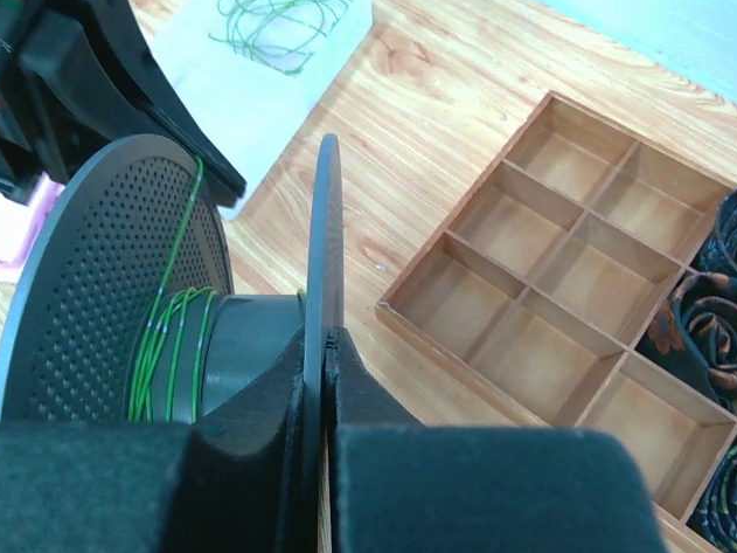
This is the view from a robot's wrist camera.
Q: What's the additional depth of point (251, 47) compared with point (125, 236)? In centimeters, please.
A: 42.0
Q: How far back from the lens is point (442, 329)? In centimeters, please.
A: 44.3
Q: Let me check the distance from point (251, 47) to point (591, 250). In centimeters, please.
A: 42.4
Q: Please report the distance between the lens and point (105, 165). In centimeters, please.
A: 13.4
